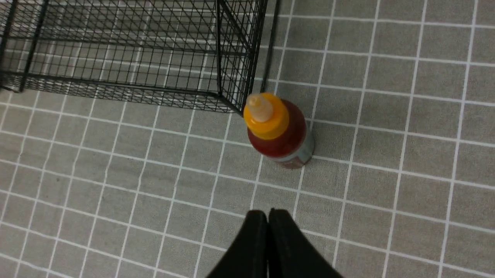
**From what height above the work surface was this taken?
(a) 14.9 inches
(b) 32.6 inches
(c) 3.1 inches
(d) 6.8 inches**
(a) 14.9 inches

